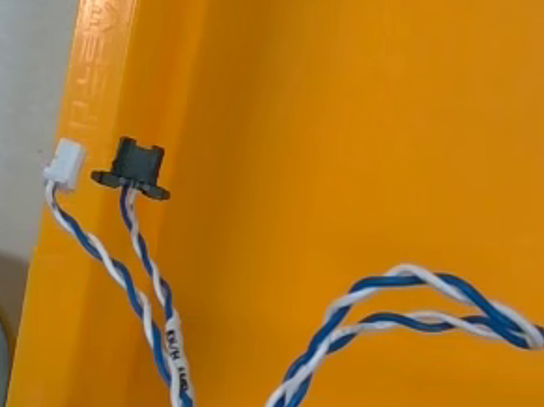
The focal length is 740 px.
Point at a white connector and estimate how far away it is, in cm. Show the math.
Location: (66, 167)
Edges: (57, 184), (76, 141)
Span in pixels = √((76 − 57)² + (184 − 141)²) = 47 px
True span ≈ 1.2 cm
Depth = focal length × true span ÷ span in pixels = 740 × 1.2 ÷ 47 = 18.9 cm
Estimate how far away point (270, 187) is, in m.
0.25
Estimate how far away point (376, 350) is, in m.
0.26
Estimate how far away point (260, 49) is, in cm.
24.5
